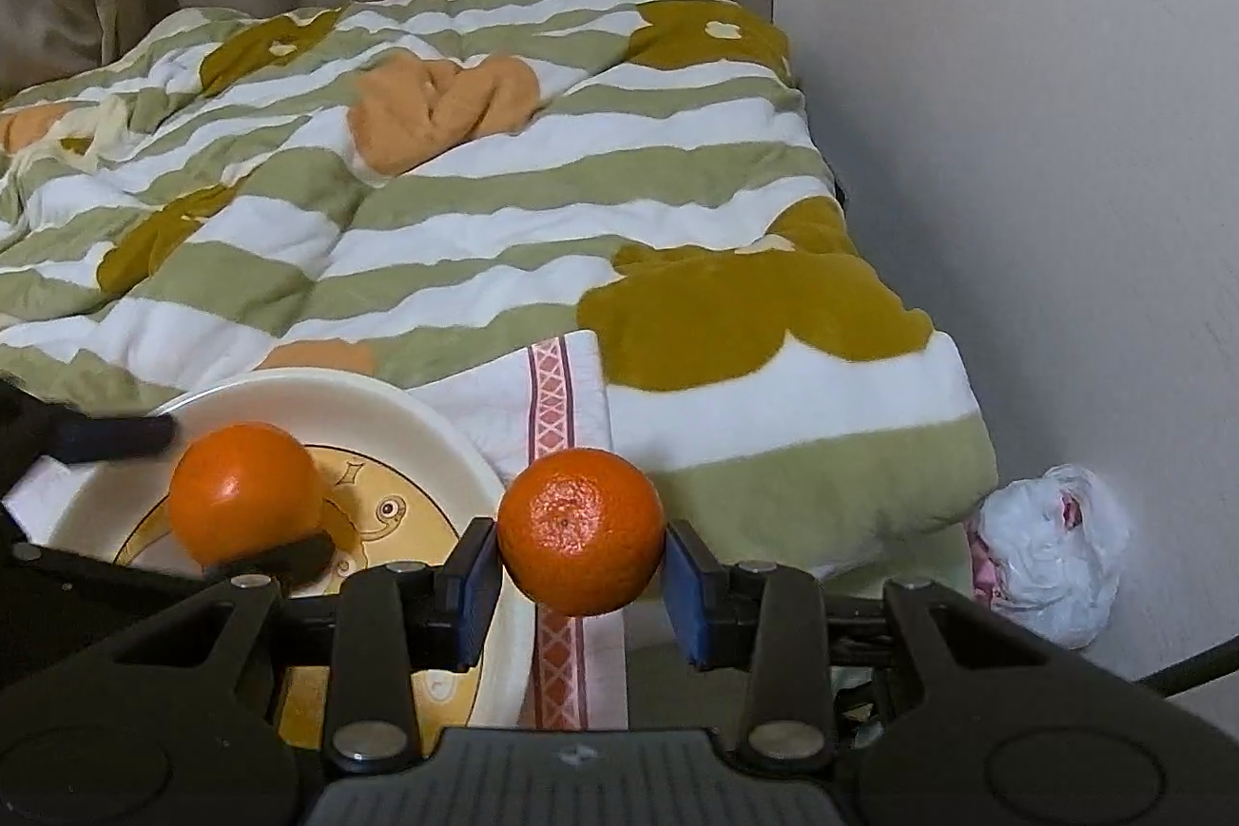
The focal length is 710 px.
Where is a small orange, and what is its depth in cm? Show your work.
Location: (578, 522)
Opposite edges: (580, 448), (580, 615)
Apparent span = 615 - 448 = 167 px
Physical span ≈ 3.3 cm
Depth = focal length * physical span / apparent span = 710 * 3.3 / 167 = 14.0 cm
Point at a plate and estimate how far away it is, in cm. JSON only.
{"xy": [410, 479], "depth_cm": 25.5}
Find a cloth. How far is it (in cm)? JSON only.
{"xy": [536, 402], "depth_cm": 29.5}
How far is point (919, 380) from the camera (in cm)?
37.9
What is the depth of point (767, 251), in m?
0.457
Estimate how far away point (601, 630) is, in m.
0.214
